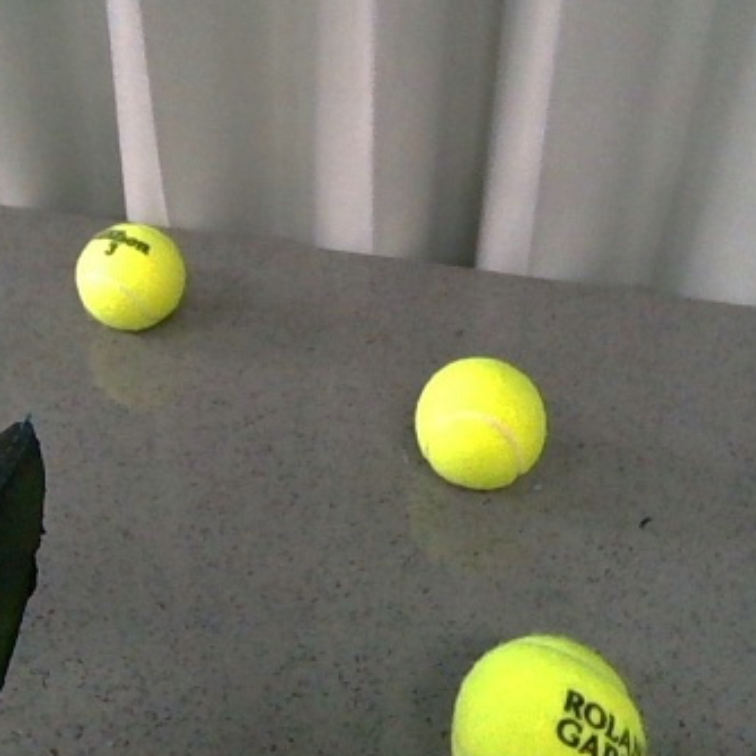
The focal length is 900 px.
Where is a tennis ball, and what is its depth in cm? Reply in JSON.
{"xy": [547, 714], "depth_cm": 29.8}
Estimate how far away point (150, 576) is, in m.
0.42
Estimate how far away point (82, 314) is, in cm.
61.1
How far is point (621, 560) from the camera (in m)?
0.44
